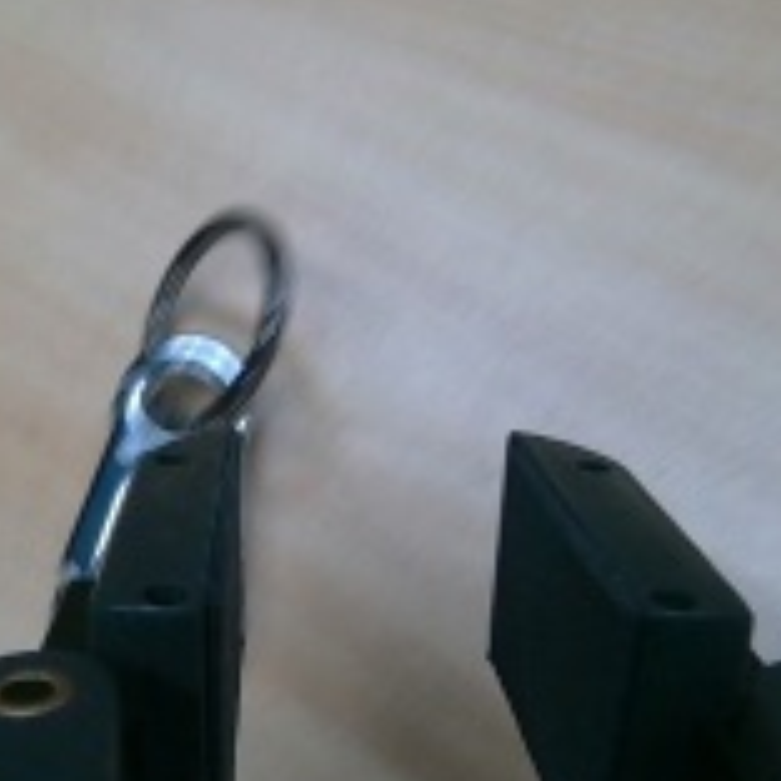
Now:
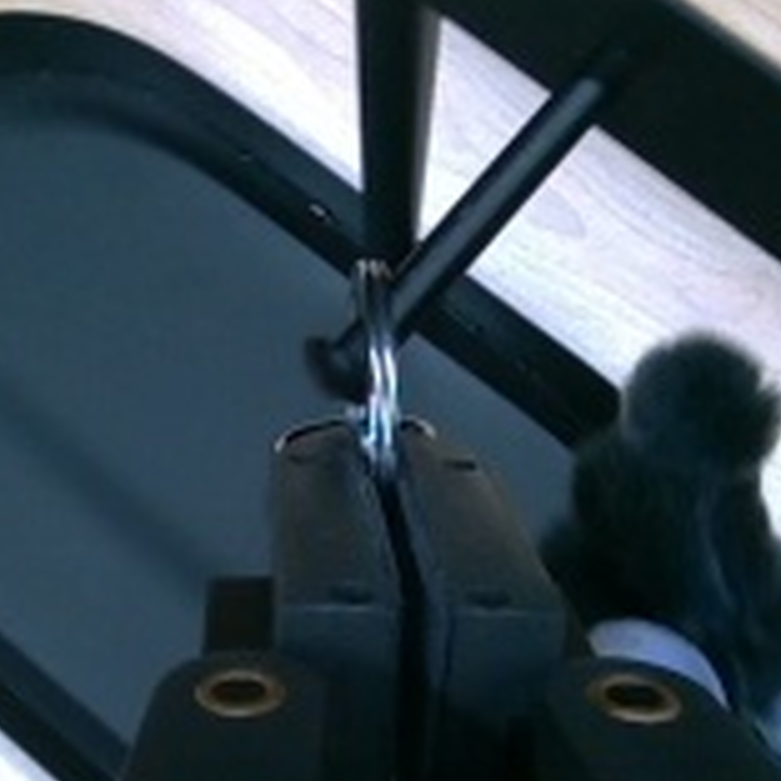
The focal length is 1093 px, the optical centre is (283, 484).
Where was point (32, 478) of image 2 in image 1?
out of view
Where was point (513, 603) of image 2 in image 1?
on the gripper
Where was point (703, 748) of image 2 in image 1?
on the gripper
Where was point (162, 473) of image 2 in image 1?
out of view
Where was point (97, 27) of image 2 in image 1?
out of view
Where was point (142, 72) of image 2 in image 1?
out of view
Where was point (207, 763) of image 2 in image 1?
on the gripper
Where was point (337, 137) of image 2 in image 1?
out of view
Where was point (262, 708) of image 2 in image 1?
on the gripper
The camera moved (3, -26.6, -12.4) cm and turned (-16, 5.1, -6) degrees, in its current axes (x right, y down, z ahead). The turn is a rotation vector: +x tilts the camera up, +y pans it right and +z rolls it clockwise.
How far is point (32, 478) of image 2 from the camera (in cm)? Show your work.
Same point in image 1: out of view, so can't triangulate
Estimated depth ≈ 29.2 cm
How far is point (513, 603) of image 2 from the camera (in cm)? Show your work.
Same point in image 1: it moves with the camera, so can't triangulate
Estimated depth ≈ 7.7 cm
